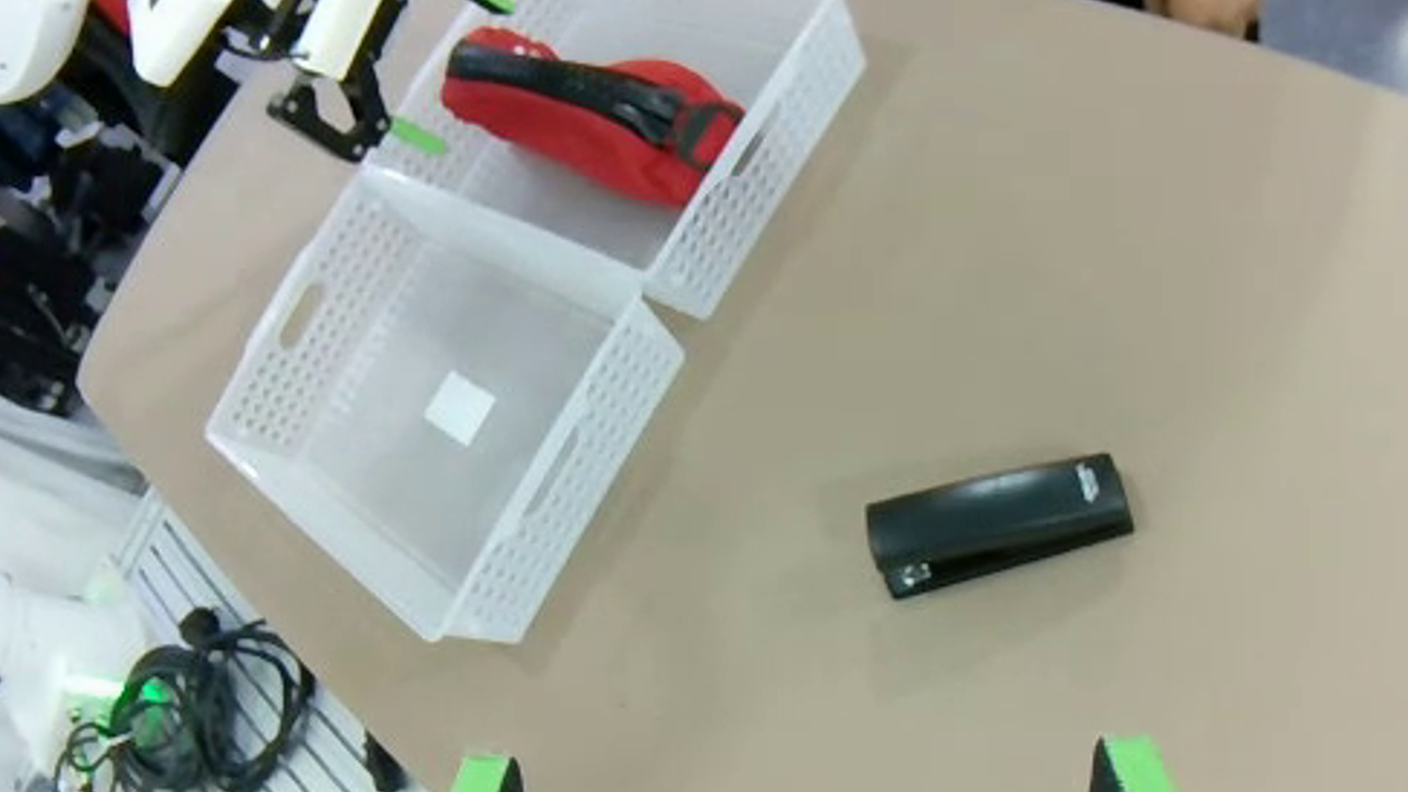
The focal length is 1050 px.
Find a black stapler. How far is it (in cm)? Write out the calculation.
Pixel: (938, 539)
Edge pixels: (875, 554), (1120, 484)
Size in the image = sqrt((1120 - 875)**2 + (554 - 484)**2) = 255 px
True size ~ 11.2 cm
Distance from the camera = focal length * true size / size in the image = 1050 * 11.2 / 255 = 46.1 cm
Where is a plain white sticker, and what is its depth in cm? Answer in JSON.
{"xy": [461, 403], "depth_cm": 65.1}
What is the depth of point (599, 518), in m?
0.582
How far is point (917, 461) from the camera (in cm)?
51.8
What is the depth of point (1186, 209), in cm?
50.2
